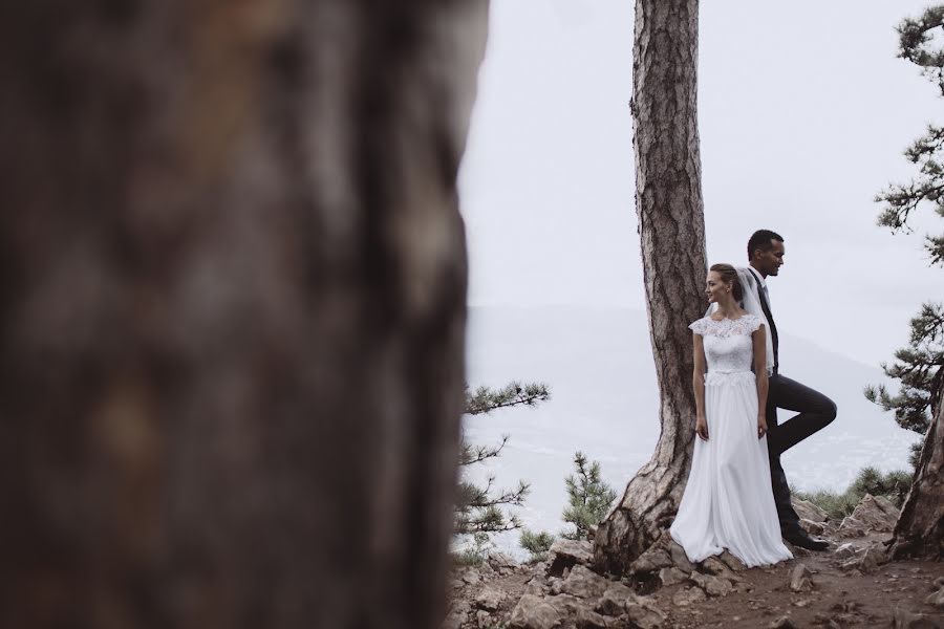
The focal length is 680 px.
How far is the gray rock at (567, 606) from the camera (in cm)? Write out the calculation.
Opposite edges: (546, 596), (582, 611)
True span ≈ 24.0 cm
Span in pixels = √((582 - 546)² + (611 - 596)²) = 39 px
Depth = focal length · true span / span in pixels = 680 · 24.0 / 39 = 418.5 cm
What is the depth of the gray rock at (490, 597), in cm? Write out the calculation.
Opposite edges: (476, 595), (504, 603)
True span ≈ 21.2 cm
Span in pixels = √((504 - 476)² + (603 - 595)²) = 29 px
Depth = focal length · true span / span in pixels = 680 · 21.2 / 29 = 497.1 cm
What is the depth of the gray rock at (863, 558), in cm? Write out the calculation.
Opposite edges: (841, 568), (884, 548)
True span ≈ 30.4 cm
Span in pixels = √((884 - 841)² + (568 - 548)²) = 47 px
Depth = focal length · true span / span in pixels = 680 · 30.4 / 47 = 439.8 cm
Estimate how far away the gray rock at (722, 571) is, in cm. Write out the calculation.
Opposite edges: (700, 563), (739, 578)
True span ≈ 28.3 cm
Span in pixels = √((739 - 700)² + (578 - 563)²) = 42 px
Depth = focal length · true span / span in pixels = 680 · 28.3 / 42 = 458.2 cm
